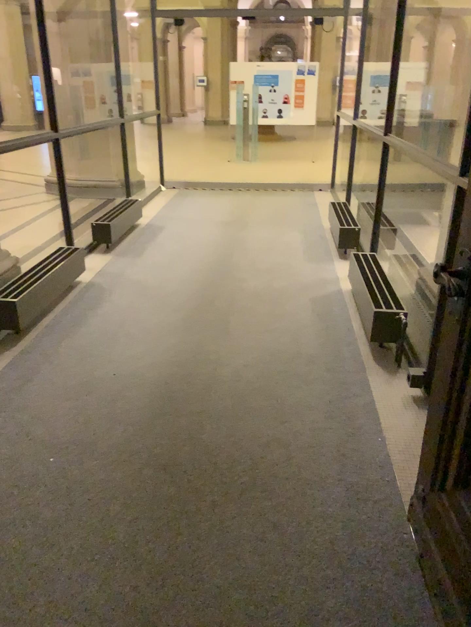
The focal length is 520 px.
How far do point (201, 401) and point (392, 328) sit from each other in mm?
1256

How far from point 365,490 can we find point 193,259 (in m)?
3.10

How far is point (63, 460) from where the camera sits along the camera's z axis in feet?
7.55

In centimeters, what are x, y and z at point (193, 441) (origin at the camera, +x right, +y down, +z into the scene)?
(-19, 63, 243)

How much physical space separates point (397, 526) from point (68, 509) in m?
1.26

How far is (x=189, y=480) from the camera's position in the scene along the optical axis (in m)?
2.19

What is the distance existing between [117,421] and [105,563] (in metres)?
0.84

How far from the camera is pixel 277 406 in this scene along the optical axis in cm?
270

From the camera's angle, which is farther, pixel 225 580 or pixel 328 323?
pixel 328 323

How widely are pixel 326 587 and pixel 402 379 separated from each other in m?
1.50

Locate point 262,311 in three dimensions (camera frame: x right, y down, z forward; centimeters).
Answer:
(20, 3, 381)

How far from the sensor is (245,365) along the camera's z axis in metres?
3.09

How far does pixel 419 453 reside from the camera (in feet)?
5.88

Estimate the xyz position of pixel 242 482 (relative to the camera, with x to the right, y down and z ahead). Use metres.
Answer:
(0.04, 0.74, 2.18)

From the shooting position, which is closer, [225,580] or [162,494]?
[225,580]

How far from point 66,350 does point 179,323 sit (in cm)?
78

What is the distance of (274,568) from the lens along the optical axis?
5.89 feet

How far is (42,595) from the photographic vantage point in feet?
5.59

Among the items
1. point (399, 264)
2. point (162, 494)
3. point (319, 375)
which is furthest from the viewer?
point (399, 264)

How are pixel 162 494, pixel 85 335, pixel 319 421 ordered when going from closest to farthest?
pixel 162 494 → pixel 319 421 → pixel 85 335

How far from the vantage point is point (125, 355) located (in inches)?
127

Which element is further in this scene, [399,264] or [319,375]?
[399,264]

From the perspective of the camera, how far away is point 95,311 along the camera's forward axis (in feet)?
12.6
